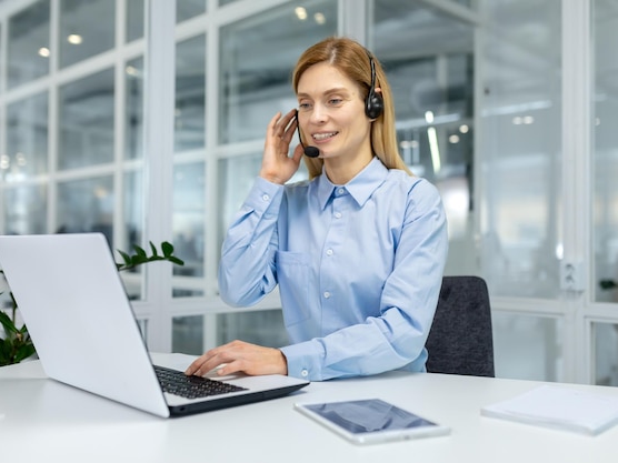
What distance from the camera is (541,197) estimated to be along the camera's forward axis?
3.12m

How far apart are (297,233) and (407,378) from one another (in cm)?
55

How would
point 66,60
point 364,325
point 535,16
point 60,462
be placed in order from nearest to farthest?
point 60,462
point 364,325
point 66,60
point 535,16

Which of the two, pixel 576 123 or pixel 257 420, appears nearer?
pixel 257 420

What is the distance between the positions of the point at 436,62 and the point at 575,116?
2.87ft

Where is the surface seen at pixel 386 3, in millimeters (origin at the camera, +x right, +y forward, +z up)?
(423, 3747, 1247)

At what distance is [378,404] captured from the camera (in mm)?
1065

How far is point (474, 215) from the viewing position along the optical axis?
11.1 ft

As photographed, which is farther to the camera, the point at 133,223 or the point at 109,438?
the point at 133,223

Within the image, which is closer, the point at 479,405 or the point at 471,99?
the point at 479,405

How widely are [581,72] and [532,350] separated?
49.6 inches

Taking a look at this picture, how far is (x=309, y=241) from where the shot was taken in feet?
5.65

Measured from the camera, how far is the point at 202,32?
310 centimetres

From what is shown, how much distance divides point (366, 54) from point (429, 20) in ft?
6.77

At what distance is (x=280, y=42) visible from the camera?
11.5 feet

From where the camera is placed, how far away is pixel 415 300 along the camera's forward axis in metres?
1.44

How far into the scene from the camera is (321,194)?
175 centimetres

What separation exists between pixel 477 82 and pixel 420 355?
2.11m

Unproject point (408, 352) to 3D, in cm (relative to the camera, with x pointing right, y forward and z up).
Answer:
(20, 140, -25)

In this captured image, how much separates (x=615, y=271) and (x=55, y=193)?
229 cm

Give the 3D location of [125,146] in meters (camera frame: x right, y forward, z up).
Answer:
(-0.76, 2.82, 0.35)

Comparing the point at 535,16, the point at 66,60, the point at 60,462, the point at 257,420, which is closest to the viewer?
the point at 60,462

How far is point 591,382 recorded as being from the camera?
291 cm
